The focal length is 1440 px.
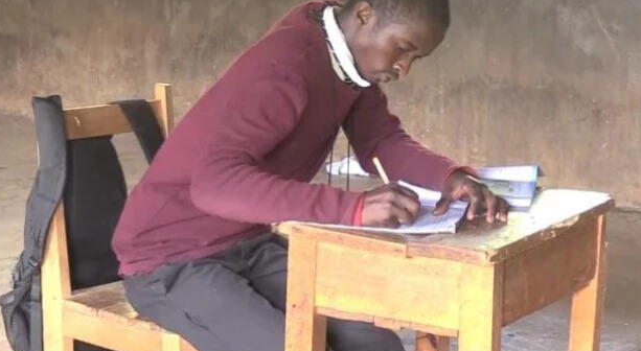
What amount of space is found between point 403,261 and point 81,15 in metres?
5.62

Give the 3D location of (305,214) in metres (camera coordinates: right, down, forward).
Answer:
(-0.03, 0.07, 2.50)

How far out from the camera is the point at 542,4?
6.22 meters

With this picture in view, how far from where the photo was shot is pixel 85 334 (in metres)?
2.90

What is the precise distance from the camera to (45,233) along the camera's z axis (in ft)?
9.40

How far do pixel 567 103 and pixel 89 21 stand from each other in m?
2.76

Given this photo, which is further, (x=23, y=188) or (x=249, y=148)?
(x=23, y=188)

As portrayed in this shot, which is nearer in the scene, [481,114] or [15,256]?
[15,256]

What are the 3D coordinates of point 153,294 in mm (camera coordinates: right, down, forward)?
(-320, 227, 2768)

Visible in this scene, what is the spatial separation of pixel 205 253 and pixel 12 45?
17.8 ft

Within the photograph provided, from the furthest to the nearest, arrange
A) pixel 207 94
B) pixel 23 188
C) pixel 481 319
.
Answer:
pixel 23 188 > pixel 207 94 > pixel 481 319

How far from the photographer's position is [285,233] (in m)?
2.46

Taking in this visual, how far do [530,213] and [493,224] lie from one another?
0.12 m

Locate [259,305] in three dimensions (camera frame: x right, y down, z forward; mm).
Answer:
(-111, 239, 2652)

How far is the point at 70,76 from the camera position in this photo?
25.5ft

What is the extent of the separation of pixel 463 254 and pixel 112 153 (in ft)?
3.37

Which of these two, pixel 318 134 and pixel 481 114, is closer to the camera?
pixel 318 134

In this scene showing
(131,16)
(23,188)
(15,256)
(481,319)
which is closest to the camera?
(481,319)

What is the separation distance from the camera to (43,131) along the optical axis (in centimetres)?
287

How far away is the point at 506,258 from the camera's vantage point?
232cm

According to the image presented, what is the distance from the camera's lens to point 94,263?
3.01 meters

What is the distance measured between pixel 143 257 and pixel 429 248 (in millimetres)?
728

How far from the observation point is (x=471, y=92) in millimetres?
6485
